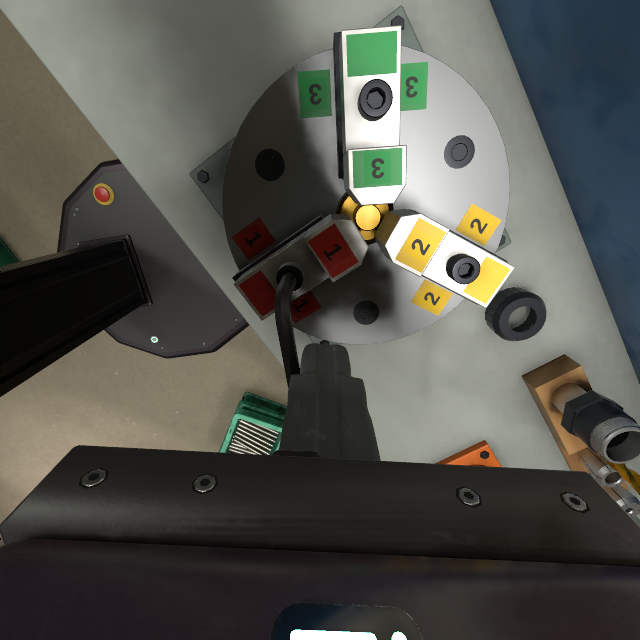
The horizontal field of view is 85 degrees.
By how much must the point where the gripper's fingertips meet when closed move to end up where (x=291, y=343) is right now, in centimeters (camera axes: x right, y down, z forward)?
(-1.4, -1.0, -1.8)

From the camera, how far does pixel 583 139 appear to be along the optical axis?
8.27 inches

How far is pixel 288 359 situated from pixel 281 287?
3.1 cm

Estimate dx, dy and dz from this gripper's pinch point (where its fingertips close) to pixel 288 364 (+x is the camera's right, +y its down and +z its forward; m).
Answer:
(-0.016, -0.001, -0.014)

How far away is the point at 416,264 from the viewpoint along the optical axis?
156mm

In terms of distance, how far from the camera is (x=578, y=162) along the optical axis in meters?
0.225

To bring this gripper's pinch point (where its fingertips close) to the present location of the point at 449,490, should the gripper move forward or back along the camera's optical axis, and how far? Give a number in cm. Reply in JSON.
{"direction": "back", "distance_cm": 9.5}

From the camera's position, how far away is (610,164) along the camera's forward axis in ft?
0.662

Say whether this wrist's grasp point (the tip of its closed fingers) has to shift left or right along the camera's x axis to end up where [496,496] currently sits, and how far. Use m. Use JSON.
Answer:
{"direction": "right", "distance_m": 0.032}

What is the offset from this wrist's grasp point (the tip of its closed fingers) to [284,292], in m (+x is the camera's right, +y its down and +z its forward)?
(-0.017, -0.032, -0.019)

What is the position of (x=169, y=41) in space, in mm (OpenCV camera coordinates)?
(-98, -182, 226)

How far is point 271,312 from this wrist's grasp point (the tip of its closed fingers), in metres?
0.040

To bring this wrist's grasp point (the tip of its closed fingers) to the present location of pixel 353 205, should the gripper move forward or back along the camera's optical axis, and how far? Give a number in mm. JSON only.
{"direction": "forward", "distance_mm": 32}

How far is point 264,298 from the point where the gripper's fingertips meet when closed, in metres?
0.046

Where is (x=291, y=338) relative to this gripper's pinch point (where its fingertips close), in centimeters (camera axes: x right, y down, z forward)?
(-1.4, -1.2, -1.9)

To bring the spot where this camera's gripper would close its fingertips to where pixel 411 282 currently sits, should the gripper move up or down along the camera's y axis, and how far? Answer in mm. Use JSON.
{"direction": "up", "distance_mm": 43}

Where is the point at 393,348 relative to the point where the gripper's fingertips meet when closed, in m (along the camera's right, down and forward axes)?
(0.062, 0.005, 0.141)

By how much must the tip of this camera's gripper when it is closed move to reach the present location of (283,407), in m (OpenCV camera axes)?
(-0.141, 0.312, 1.153)
